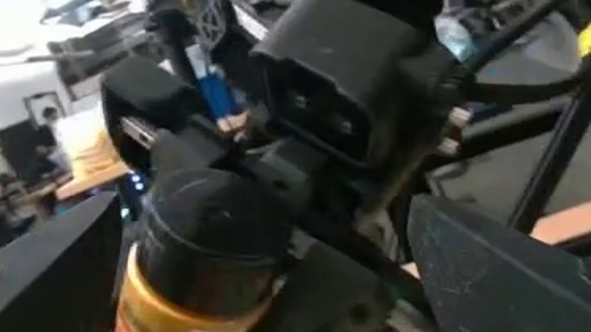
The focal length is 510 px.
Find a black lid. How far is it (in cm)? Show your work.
Position in the image: (212, 247)
Edge pixels: (186, 309), (235, 176)
Apparent size = √((235 − 186)² + (309 − 176)²) = 142 px
Real size ≈ 4.0 cm
Distance from the camera = focal length × real size / apparent size = 510 × 4.0 / 142 = 14.4 cm
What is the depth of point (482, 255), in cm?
8.5
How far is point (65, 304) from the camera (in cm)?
7.6
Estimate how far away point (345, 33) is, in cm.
16.2
